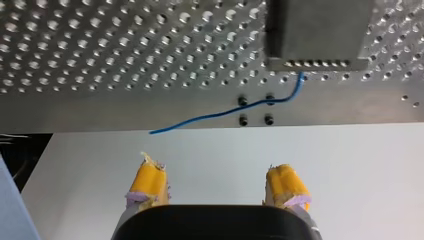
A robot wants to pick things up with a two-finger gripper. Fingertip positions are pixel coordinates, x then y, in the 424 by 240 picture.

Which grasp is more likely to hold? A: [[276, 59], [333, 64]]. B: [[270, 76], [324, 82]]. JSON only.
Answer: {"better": "B", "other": "misses"}

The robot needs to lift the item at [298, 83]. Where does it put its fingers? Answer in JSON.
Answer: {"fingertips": [[276, 85], [293, 103]]}

